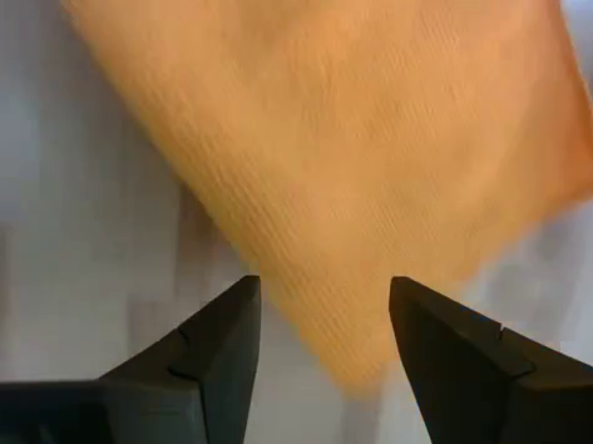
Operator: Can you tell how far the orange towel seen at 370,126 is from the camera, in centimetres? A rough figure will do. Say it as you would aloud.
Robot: fourteen centimetres
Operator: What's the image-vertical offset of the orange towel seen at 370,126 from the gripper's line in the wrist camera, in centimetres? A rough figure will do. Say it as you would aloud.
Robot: up four centimetres
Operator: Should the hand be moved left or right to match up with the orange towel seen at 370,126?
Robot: right
